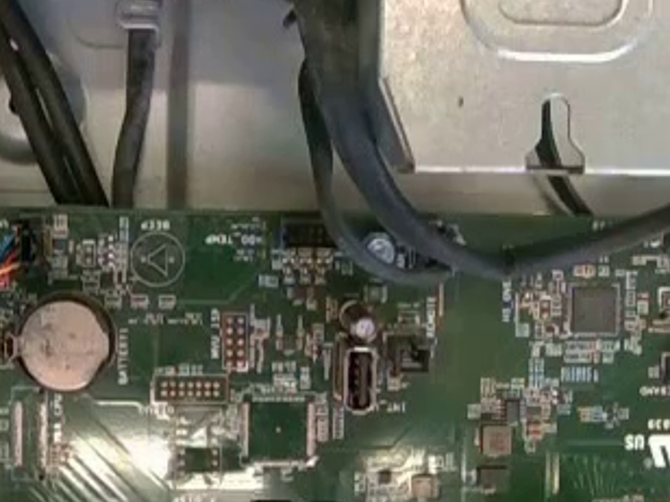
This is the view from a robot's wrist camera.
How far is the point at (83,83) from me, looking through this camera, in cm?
20.4cm
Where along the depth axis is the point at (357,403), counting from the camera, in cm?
19.2cm
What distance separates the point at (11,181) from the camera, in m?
0.204m
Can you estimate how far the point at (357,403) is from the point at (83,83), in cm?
10.0cm
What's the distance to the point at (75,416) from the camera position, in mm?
195mm
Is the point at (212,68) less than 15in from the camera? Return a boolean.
true
